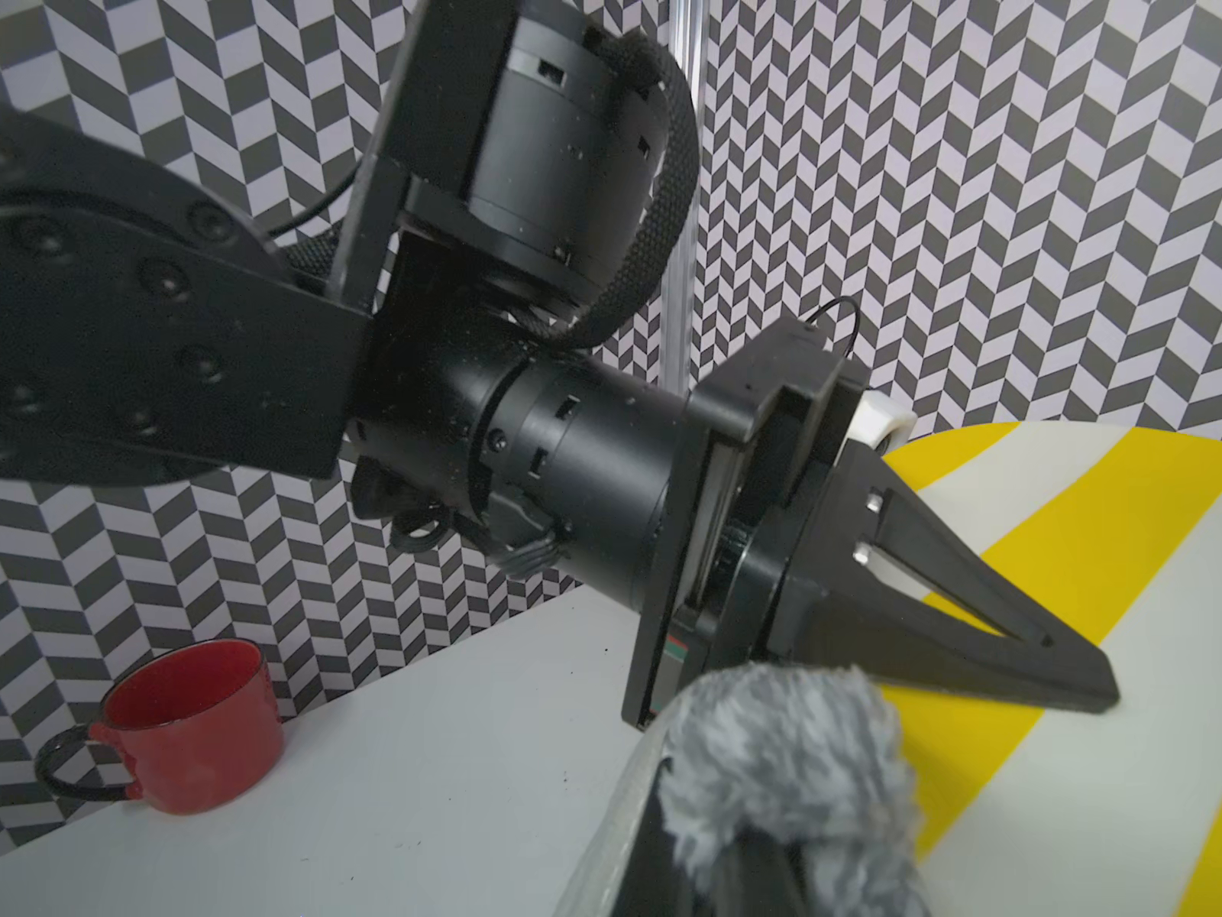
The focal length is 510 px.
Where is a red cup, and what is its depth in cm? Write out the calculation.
Pixel: (191, 720)
Edges: (130, 673), (192, 812)
Size in pixels = sqrt((192 - 130)**2 + (812 - 673)**2) = 152 px
Actual size ~ 11.5 cm
Depth = focal length * actual size / size in pixels = 510 * 11.5 / 152 = 38.6 cm
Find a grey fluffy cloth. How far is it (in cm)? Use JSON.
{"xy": [782, 740], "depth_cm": 6.9}
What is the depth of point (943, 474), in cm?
16.5
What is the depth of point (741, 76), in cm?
54.7
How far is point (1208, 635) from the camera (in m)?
0.115
